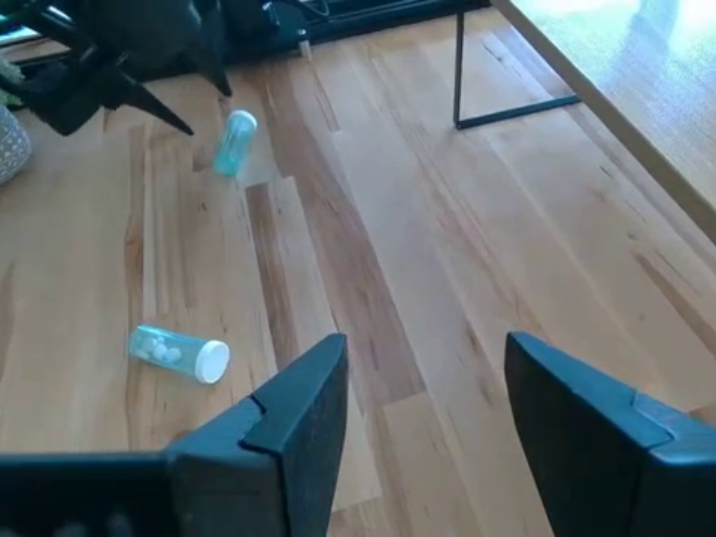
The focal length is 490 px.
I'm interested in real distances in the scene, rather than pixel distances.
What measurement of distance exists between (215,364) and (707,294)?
0.335 metres

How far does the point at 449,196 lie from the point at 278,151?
171mm

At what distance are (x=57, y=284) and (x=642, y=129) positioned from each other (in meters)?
0.411

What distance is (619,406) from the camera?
67mm

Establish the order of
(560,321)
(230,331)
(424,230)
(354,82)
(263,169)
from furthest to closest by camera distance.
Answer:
(354,82) → (263,169) → (424,230) → (230,331) → (560,321)

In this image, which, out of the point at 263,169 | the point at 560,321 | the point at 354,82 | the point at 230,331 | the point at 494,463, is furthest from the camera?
the point at 354,82

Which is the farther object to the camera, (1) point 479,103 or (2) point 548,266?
(1) point 479,103

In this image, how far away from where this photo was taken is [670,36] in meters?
0.253

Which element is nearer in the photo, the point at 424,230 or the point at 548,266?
the point at 548,266

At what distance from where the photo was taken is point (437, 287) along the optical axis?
0.347 meters

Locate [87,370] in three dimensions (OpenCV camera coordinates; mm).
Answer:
(-183, 69, 339)

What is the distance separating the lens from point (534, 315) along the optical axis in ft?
1.062

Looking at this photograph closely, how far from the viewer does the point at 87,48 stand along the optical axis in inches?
12.81

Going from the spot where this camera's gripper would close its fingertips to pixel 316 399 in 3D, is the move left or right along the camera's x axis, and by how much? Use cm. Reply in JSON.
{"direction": "left", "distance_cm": 2.4}

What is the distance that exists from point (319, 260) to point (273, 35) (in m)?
0.321

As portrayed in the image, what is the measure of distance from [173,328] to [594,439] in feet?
1.077

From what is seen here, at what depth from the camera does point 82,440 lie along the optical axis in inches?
12.13

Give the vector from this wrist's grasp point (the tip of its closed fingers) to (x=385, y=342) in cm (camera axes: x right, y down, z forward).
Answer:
(0.1, 3.1, 21.7)

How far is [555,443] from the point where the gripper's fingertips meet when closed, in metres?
0.035

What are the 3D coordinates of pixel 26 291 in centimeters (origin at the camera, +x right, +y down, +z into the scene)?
(-25.6, 1.8, 38.9)

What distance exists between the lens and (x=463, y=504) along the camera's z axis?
259mm

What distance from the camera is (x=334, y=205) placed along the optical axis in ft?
1.343

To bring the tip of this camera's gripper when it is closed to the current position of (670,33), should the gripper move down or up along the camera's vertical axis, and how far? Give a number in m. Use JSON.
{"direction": "up", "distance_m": 0.149}

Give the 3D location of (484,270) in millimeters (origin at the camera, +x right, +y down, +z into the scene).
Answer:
(93, 2, 351)

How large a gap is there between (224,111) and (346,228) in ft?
0.725

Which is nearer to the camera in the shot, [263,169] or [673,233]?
[673,233]

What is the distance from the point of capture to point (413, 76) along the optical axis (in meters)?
0.516
